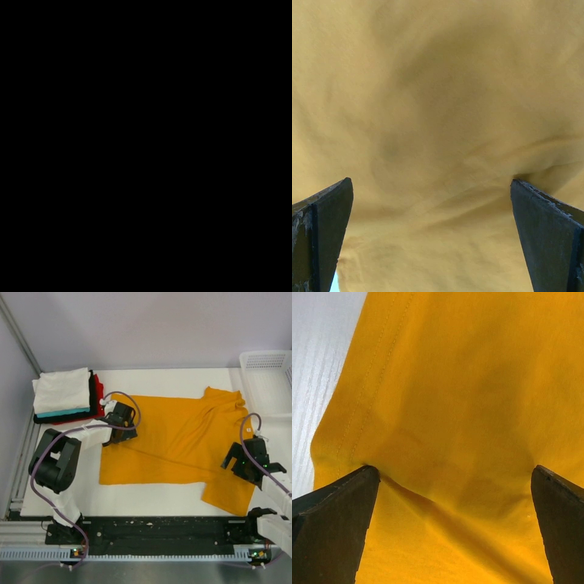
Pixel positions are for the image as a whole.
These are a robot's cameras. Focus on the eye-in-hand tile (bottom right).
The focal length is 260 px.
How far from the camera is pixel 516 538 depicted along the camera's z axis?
166mm

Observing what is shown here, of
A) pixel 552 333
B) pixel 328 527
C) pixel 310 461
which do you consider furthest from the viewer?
pixel 310 461

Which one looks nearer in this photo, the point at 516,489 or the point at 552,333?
the point at 552,333

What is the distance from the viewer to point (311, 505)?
9.1cm

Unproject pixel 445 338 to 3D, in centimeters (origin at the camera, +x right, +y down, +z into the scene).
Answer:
(0.4, -5.1, 13.6)

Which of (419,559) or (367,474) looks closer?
(367,474)

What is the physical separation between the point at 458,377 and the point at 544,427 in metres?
0.06

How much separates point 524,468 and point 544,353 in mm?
66

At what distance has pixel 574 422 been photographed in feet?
0.48

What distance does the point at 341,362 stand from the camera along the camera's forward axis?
13.9 cm

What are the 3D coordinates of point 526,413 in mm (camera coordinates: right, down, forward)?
(50, -14, 145)

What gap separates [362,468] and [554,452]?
4.28 inches

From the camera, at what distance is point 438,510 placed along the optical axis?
6.36 inches

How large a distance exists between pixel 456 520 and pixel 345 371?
4.24 inches

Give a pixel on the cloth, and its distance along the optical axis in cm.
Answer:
[506,395], 14.3 cm

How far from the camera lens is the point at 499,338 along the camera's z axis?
135 mm

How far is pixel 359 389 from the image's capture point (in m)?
0.14

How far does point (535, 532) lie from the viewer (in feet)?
0.54
